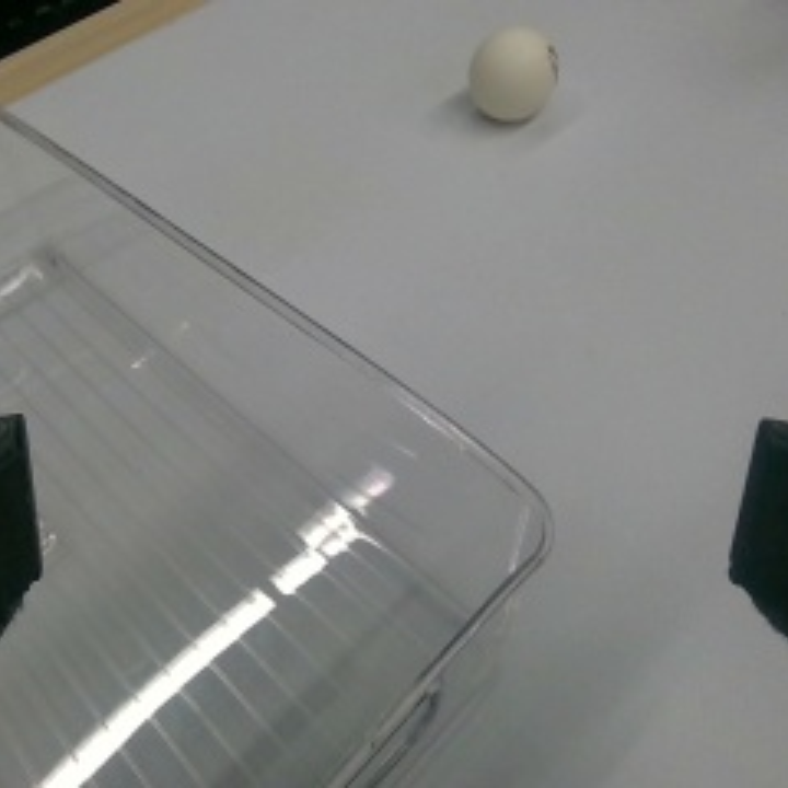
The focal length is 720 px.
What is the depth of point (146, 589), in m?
0.221
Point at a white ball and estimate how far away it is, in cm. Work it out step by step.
Location: (513, 73)
Edges: (471, 73), (556, 73)
Apparent size = 556 - 471 = 85 px
Real size ≈ 3.8 cm
Depth = focal length × real size / apparent size = 720 × 3.8 / 85 = 32.2 cm
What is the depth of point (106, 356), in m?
0.282
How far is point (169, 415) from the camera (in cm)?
26.1
